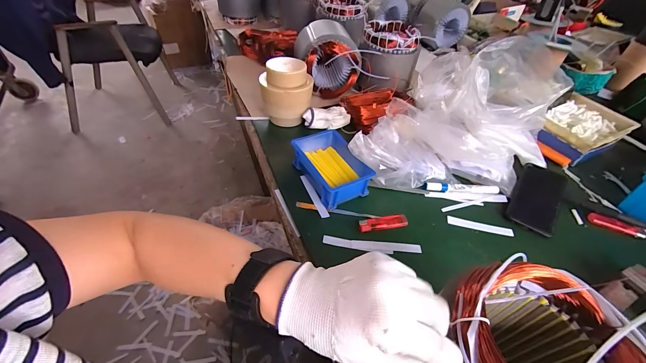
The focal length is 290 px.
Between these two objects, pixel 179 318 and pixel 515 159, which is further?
pixel 179 318

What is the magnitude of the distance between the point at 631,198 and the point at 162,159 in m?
2.02

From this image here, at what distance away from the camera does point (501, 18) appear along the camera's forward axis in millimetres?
1350

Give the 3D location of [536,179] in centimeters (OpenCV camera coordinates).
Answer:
(42.7, -0.3, 58.5)

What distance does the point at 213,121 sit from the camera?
2051 mm

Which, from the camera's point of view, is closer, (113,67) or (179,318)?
(179,318)

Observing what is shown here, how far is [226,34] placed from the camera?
107.2cm

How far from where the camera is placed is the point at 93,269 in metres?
0.25

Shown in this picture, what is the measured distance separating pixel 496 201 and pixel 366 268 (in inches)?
17.92

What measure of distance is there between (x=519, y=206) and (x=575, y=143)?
0.833 feet

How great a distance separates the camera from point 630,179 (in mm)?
671

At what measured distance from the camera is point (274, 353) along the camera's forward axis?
1.03m

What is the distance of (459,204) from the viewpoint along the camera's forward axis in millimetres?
545

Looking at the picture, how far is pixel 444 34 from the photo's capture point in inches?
43.86

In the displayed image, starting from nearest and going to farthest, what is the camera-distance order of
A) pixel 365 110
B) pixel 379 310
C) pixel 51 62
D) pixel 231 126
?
1. pixel 379 310
2. pixel 365 110
3. pixel 51 62
4. pixel 231 126

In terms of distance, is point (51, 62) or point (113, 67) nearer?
point (51, 62)

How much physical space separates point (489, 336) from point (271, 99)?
1.795 ft

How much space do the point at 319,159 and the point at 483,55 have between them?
39.1cm

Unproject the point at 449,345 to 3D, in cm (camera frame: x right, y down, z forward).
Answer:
(8.5, 11.1, 19.7)

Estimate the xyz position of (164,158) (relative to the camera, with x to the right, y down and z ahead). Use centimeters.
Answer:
(-97.7, -14.5, 180.0)

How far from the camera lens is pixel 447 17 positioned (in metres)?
1.05

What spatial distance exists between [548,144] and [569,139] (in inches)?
1.50

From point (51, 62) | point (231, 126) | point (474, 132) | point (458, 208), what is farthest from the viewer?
point (231, 126)
